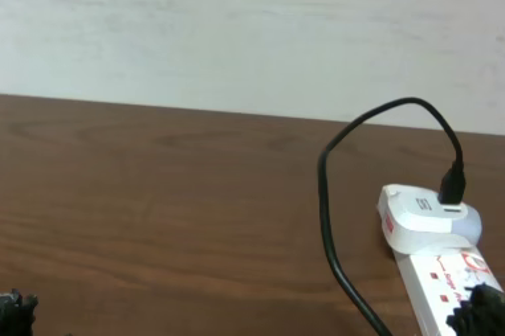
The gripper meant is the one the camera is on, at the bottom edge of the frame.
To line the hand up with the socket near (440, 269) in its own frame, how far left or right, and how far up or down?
The sideways and vertical offset from the gripper's axis to the socket near (440, 269) is 15.0 cm to the right and 12.4 cm down.
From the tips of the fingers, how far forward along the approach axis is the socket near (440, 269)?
The fingertips would come level with the socket near (440, 269) after a forward move of 18.9 cm.
